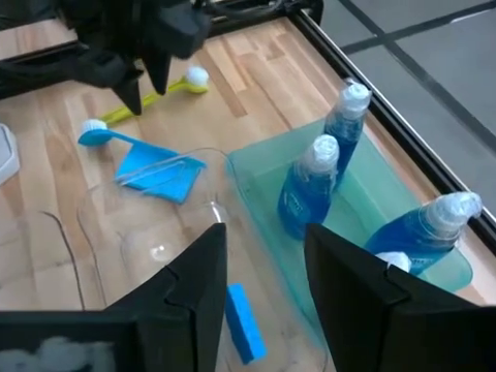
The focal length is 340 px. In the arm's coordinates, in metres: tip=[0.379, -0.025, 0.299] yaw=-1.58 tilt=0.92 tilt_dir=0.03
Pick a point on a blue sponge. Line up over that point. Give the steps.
Blue sponge: at (246, 334)
Spot straight below the gripper: (264, 348)
Error right in the picture ≈ -0.017 m
Error up in the picture ≈ 0.001 m
Picture right, in the arm's axes = (cos(yaw), sin(yaw)) = (cos(-1.58), sin(-1.58)) = (-0.009, -1.000)
Picture up, in the arm's axes = (-sin(yaw), cos(yaw)) = (1.000, -0.009)
Move = error right × picture right + error up × picture up = -0.017 × (-0.009, -1.000) + 0.001 × (1.000, -0.009) = (0.001, 0.017) m
Target = tip + move = (0.379, -0.025) + (0.001, 0.017) = (0.380, -0.008) m
Length of the move = √(0.001² + 0.017²) = 0.017 m
Already lined up (within 0.02 m)? 0.017 < 0.02, so yes
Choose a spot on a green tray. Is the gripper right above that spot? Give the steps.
Green tray: at (372, 199)
Spot straight below the gripper: (264, 348)
Error right in the picture ≈ 0.154 m
Error up in the picture ≈ 0.187 m
Picture right, in the arm's axes = (cos(yaw), sin(yaw)) = (cos(-1.58), sin(-1.58)) = (-0.009, -1.000)
Picture up, in the arm's axes = (-sin(yaw), cos(yaw)) = (1.000, -0.009)
Move = error right × picture right + error up × picture up = 0.154 × (-0.009, -1.000) + 0.187 × (1.000, -0.009) = (0.186, -0.156) m
Target = tip + move = (0.379, -0.025) + (0.186, -0.156) = (0.565, -0.181) m
Length of the move = √(0.186² + (-0.156)²) = 0.243 m
Lined up (within 0.02 m)? 0.243 ≥ 0.02, so no
